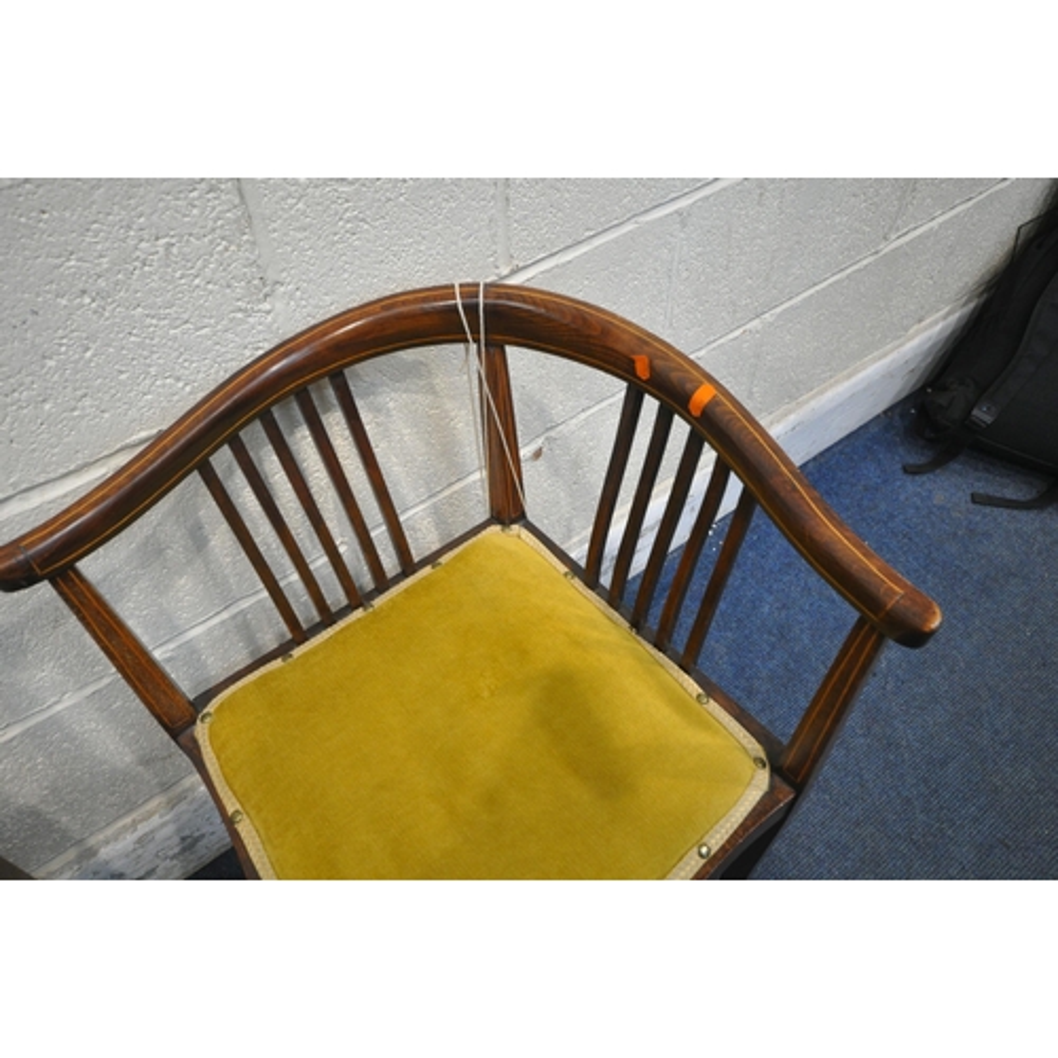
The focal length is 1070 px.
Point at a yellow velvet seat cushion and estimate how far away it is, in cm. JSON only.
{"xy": [479, 737], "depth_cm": 103.5}
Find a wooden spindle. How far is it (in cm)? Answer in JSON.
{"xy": [612, 483], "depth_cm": 106.3}
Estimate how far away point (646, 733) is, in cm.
102.7
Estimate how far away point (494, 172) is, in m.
1.03
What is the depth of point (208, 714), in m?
1.06
